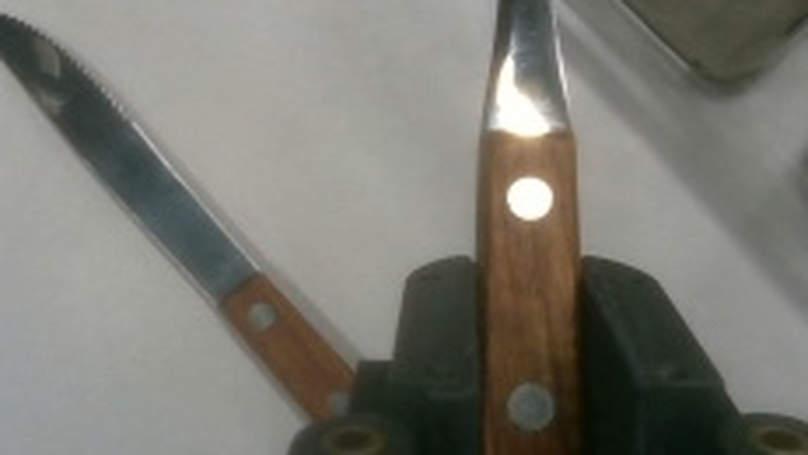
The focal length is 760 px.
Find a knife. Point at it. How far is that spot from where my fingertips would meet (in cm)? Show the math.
Where the fingertips would meet: pixel (516, 324), depth ≈ 11.2 cm
Knife: pixel (106, 134), depth ≈ 19.1 cm
Ahead = object depth - fingertip depth = 19.1 - 11.2 = 7.9 cm
Right of the fingertips ≈ -9.7 cm
Down from the fingertips ≈ -4.2 cm
Straight-line distance = √(ahead² + right² + down²) = √(7.9² + (-9.7)² + (-4.2)²) = 13.2 cm
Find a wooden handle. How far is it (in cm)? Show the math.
Pixel: (306, 362)
Opposite edges: (265, 367), (313, 326)
Span in the image = √((313 - 265)² + (367 - 326)²) = 63 px
True span ≈ 1.4 cm
Distance = focal length · true span / span in the image = 760 · 1.4 / 63 = 16.9 cm
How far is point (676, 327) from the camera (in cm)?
8.1
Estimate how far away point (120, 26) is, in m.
0.200
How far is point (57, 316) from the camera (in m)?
0.181
